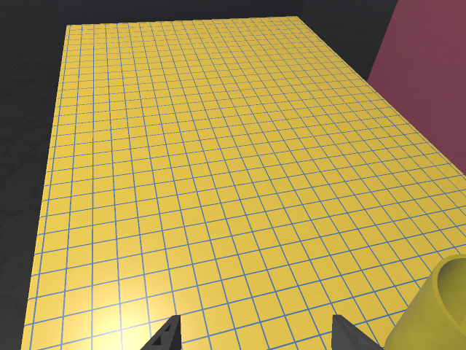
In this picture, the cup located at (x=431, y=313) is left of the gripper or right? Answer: Right, I think.
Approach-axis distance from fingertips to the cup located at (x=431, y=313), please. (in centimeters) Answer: Estimated 6.2 centimeters.
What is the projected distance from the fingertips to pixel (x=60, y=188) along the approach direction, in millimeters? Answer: About 246 millimeters, forward only.
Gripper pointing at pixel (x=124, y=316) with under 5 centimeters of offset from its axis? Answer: nope
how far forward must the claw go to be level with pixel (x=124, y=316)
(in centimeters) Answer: 13.3 centimeters.
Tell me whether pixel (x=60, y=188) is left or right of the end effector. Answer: I'd say left.
